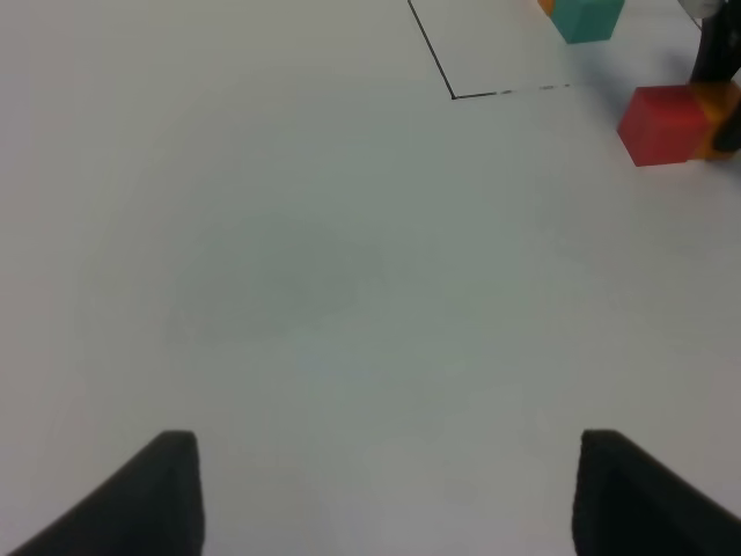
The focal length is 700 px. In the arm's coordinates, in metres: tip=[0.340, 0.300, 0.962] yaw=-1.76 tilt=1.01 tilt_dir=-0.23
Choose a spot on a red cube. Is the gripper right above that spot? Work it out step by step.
Red cube: at (664, 123)
Going straight down, the gripper lands: below the picture
Offset right in the picture ≈ 0.200 m
Offset up in the picture ≈ 0.307 m
Picture right, in the arm's axes = (cos(yaw), sin(yaw)) = (cos(-1.76), sin(-1.76)) = (-0.188, -0.982)
Picture up, in the arm's axes = (-sin(yaw), cos(yaw)) = (0.982, -0.188)
Move = offset right × picture right + offset up × picture up = 0.200 × (-0.188, -0.982) + 0.307 × (0.982, -0.188) = (0.264, -0.254) m
Goal = tip + move = (0.340, 0.300) + (0.264, -0.254) = (0.604, 0.046) m
Length of the move = √(0.264² + (-0.254)²) = 0.366 m
Lined up (within 0.02 m)? 0.366 ≥ 0.02, so no
